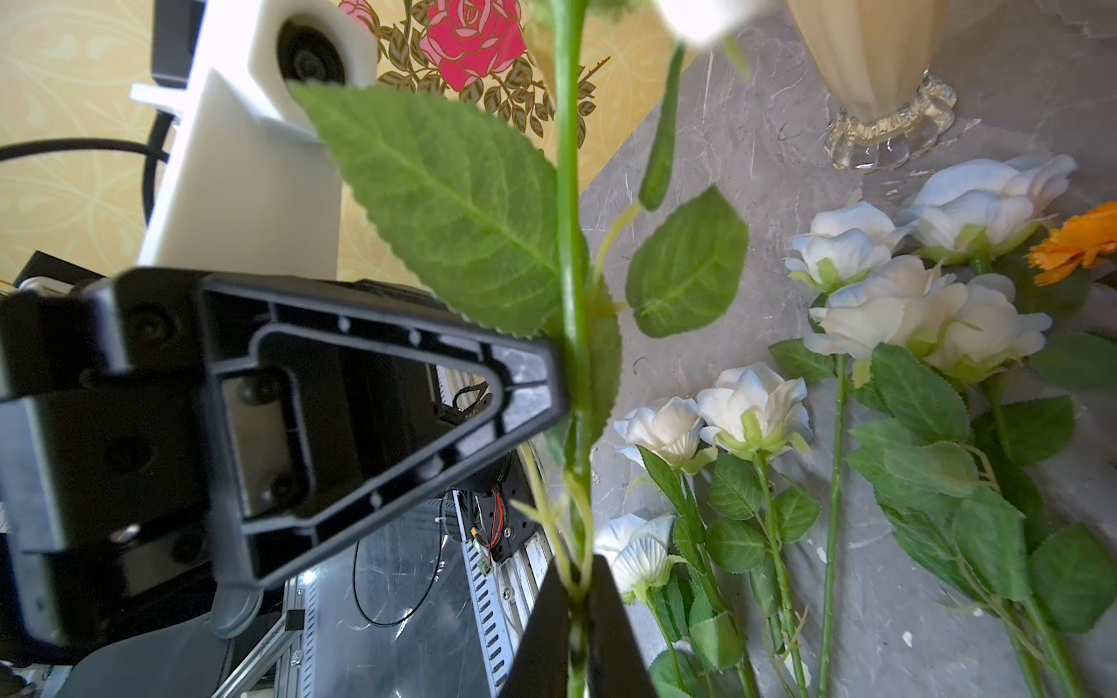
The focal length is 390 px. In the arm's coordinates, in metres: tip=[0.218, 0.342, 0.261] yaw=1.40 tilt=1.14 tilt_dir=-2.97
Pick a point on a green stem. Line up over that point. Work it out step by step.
Green stem: pixel (839, 401)
Where the gripper would land: (787, 603)
Error right in the image ≈ 0.065 m
Error up in the image ≈ 0.120 m
Image right, in the arm's axes = (cos(yaw), sin(yaw)) = (cos(1.40), sin(1.40)) = (0.170, 0.985)
Image up, in the arm's axes = (-sin(yaw), cos(yaw)) = (-0.985, 0.170)
Move = error right · image right + error up · image up = 0.065 · (0.170, 0.985) + 0.120 · (-0.985, 0.170) = (-0.107, 0.084) m
New position = tip + move = (0.218, 0.342) + (-0.107, 0.084) = (0.111, 0.426) m
Length of the move = √((-0.107)² + 0.084²) = 0.136 m
Already lined up (within 0.02 m)? 0.136 ≥ 0.02, so no
